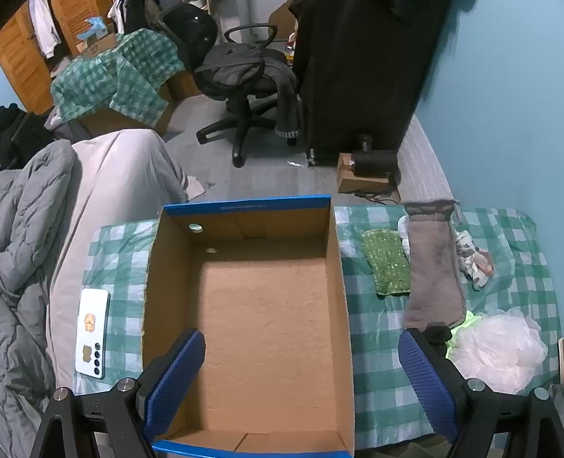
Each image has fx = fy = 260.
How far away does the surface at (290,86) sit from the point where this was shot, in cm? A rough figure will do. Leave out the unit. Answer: 110
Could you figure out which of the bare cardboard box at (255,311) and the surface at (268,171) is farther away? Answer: surface at (268,171)
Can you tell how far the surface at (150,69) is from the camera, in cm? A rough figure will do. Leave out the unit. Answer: 133
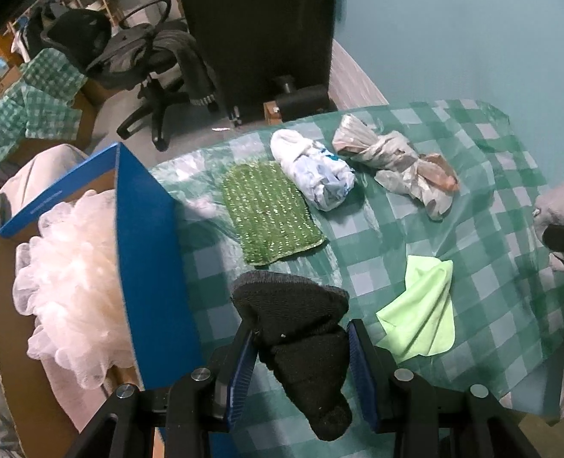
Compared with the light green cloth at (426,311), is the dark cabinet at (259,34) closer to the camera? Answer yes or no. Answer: no
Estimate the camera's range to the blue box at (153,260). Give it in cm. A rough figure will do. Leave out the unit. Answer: 19
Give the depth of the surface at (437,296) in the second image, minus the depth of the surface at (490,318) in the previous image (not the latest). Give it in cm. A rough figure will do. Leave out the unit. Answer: -7
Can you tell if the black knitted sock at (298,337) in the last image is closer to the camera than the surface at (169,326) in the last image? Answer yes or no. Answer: yes
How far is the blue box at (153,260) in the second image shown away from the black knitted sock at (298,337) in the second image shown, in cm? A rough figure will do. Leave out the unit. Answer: 14
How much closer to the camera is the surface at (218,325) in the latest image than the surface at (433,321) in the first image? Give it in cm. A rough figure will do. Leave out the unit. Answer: 8
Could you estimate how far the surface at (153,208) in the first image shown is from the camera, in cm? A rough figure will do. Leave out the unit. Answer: 104
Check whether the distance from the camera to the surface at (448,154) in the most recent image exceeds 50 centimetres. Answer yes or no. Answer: no
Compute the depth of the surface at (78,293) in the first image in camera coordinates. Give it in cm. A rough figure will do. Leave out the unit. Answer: 65
